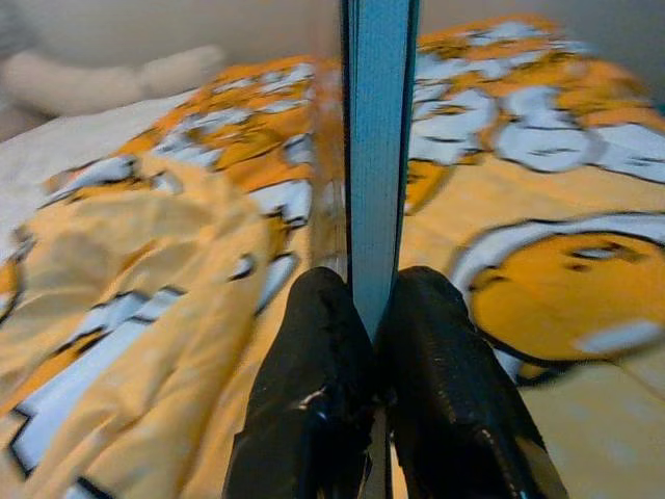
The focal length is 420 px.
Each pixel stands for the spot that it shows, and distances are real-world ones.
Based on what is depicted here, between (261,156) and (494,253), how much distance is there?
418 millimetres

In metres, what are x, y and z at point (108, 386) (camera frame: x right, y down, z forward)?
(-0.156, 0.098, 0.295)

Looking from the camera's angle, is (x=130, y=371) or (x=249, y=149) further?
(x=249, y=149)

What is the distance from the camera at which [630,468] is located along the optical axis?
209mm

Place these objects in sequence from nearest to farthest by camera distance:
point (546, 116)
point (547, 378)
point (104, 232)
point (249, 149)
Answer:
point (547, 378) → point (104, 232) → point (546, 116) → point (249, 149)

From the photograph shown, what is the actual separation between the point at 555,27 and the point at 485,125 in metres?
0.555

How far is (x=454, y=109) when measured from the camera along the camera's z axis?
0.638 metres

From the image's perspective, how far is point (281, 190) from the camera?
0.538 metres

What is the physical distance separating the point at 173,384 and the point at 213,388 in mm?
27

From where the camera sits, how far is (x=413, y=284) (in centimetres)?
8.1

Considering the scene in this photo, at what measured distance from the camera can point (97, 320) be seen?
360 mm

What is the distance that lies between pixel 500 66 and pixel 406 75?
0.826m

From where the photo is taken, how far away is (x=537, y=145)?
1.574ft

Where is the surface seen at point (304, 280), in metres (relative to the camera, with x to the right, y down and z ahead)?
(-0.005, 0.007, 0.086)

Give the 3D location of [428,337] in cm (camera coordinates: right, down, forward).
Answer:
(1.6, 1.5, 7.0)

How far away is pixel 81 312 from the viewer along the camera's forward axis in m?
0.378

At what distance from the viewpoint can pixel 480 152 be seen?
0.498 m

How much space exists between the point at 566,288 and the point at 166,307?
0.312 m

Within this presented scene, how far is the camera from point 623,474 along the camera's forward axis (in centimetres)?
20.8

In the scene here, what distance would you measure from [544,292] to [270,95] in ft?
2.756

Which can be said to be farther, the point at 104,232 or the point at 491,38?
the point at 491,38

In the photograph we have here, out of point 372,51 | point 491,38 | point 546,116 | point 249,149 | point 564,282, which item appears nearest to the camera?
point 372,51
